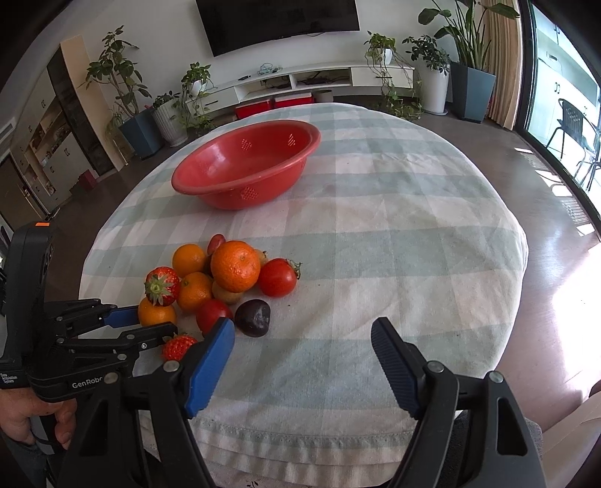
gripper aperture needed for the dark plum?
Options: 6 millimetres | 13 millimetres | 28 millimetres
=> 28 millimetres
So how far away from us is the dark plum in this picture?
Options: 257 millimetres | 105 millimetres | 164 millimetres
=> 164 millimetres
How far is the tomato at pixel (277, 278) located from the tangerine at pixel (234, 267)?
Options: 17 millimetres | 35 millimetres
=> 35 millimetres
